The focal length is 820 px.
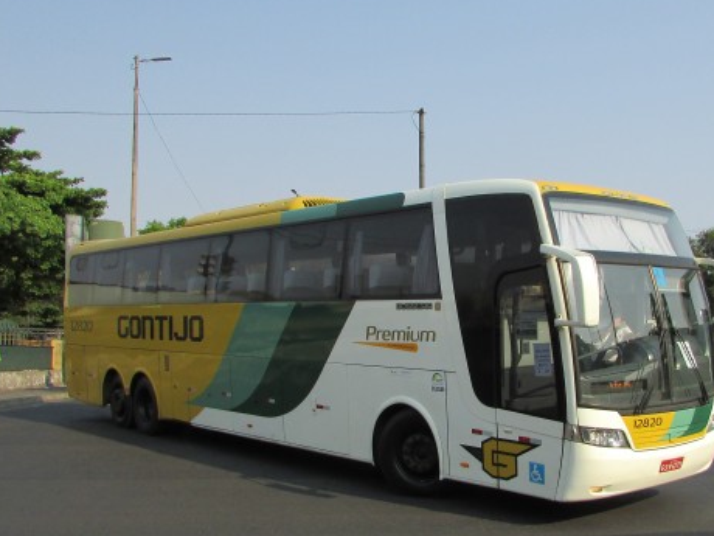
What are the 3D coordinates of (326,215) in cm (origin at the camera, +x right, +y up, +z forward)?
(-37, 66, 1028)

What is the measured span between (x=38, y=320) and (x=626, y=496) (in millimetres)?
36057

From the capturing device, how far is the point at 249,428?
11557 millimetres

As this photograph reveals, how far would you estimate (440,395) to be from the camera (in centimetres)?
846

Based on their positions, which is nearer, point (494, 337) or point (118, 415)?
point (494, 337)

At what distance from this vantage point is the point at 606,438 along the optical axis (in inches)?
281

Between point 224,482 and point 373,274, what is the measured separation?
10.4 feet

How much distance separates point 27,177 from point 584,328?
1319 inches

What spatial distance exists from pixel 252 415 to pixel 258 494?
2.22 meters

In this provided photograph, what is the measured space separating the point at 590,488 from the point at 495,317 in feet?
5.81

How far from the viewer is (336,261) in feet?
32.8

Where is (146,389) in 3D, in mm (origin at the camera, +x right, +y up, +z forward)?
(-3620, -2086, 14523)

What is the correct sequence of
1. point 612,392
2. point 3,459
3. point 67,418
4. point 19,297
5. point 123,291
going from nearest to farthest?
point 612,392 → point 3,459 → point 123,291 → point 67,418 → point 19,297

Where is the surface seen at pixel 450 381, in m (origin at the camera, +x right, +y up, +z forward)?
(0.96, -1.15, 8.32)

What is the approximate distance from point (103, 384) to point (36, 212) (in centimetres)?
2039

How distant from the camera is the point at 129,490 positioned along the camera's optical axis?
31.9 feet

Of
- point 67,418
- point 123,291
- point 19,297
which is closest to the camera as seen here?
point 123,291

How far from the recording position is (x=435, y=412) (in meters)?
8.52

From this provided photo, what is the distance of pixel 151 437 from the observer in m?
14.4

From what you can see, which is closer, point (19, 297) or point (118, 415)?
point (118, 415)

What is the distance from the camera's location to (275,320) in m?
10.9

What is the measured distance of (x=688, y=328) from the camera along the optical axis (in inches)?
313

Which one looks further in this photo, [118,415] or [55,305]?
[55,305]
